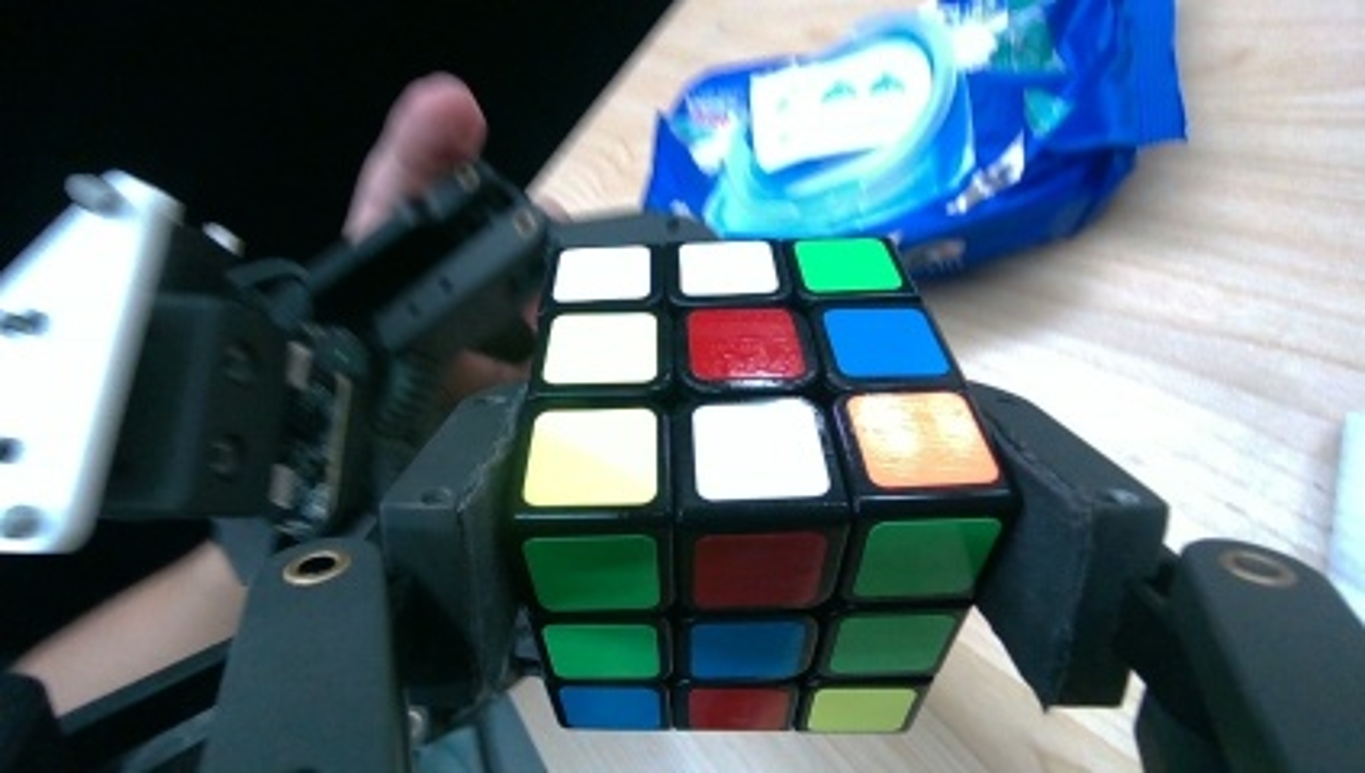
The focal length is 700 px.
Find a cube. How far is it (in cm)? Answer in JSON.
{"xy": [748, 484], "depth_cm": 7.8}
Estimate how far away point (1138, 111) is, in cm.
20.8
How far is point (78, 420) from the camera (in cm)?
10.6
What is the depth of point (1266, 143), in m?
0.215
